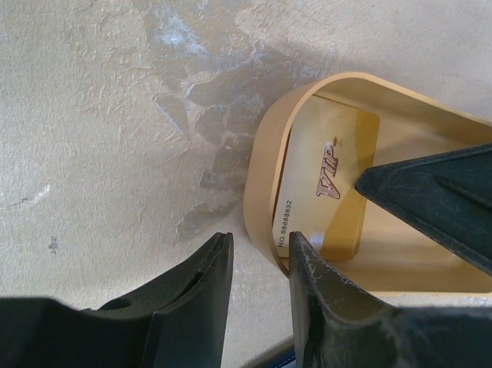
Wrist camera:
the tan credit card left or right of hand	right
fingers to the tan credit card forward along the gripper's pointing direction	0.033 m
